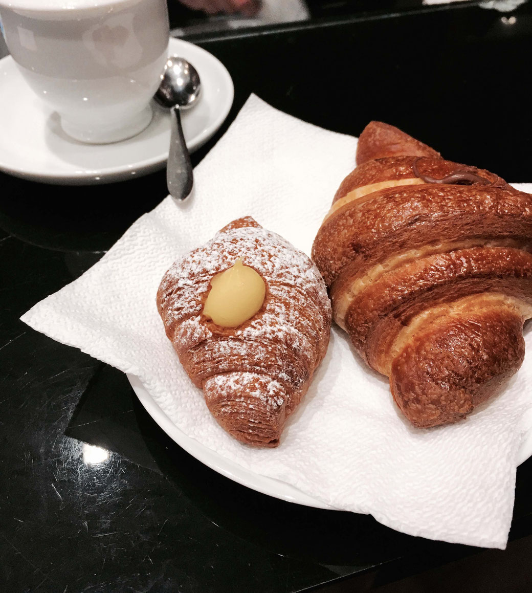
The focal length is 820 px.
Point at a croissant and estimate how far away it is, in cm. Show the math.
Position in the image: (260, 343)
Endpoints: (237, 220), (263, 446)
Size in pixels = √((263 − 237)² + (446 − 220)²) = 227 px
Actual size ≈ 10.0 cm
Distance from the camera = focal length × actual size ÷ size in pixels = 820 × 10.0 ÷ 227 = 36.1 cm
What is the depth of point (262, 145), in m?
0.472
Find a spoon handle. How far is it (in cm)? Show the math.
Position in the image: (179, 161)
Endpoints: (175, 107), (180, 199)
Size in pixels = √((180 − 175)² + (199 − 107)²) = 92 px
Actual size ≈ 5.1 cm
Distance from the camera = focal length × actual size ÷ size in pixels = 820 × 5.1 ÷ 92 = 45.5 cm
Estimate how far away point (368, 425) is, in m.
0.362
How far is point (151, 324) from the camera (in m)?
0.390
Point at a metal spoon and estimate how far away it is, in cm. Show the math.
Position in the image: (178, 100)
Endpoints: (178, 56), (179, 199)
Size in pixels = √((179 − 178)² + (199 − 56)²) = 143 px
Actual size ≈ 8.7 cm
Distance from the camera = focal length × actual size ÷ size in pixels = 820 × 8.7 ÷ 143 = 49.9 cm
